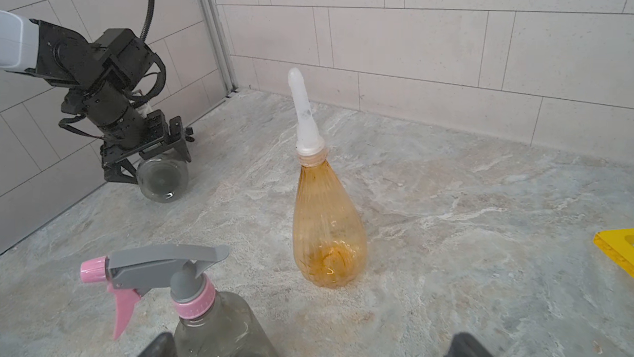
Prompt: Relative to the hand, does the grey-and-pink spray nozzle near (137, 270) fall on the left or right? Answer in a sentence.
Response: In this image, the grey-and-pink spray nozzle near (137, 270) sits on the gripper's left.

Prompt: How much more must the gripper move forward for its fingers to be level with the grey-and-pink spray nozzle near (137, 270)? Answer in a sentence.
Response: Along where the gripper points, the separation between its tips and the grey-and-pink spray nozzle near (137, 270) is 11.5 centimeters.

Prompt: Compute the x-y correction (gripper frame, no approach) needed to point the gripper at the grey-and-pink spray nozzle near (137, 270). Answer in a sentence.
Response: The sideways and vertical offset from the gripper's axis to the grey-and-pink spray nozzle near (137, 270) is 12.1 centimeters to the left and 8.6 centimeters down.

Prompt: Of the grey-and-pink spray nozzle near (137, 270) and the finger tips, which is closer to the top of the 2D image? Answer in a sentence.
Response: The grey-and-pink spray nozzle near (137, 270) is closer to the top edge than the finger tips.

